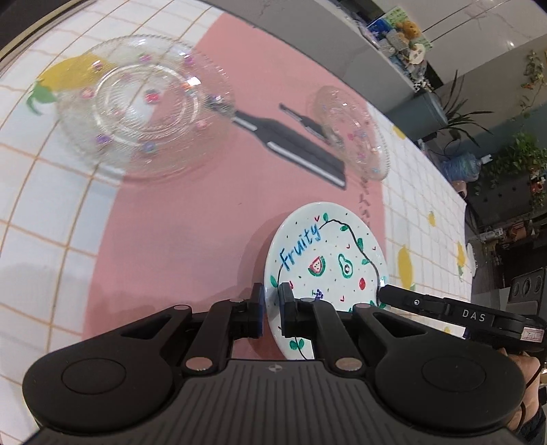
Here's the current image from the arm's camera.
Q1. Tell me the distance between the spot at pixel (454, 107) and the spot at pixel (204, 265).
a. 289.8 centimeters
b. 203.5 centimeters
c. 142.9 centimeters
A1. b. 203.5 centimeters

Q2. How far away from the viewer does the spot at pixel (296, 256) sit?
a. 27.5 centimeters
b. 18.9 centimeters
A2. b. 18.9 centimeters

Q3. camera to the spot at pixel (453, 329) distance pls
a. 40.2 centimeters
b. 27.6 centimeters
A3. a. 40.2 centimeters

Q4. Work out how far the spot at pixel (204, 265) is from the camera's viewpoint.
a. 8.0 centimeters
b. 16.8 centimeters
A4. b. 16.8 centimeters

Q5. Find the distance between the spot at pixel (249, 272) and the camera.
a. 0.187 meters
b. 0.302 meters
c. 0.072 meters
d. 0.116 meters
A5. a. 0.187 meters

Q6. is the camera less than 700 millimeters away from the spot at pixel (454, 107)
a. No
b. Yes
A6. a. No

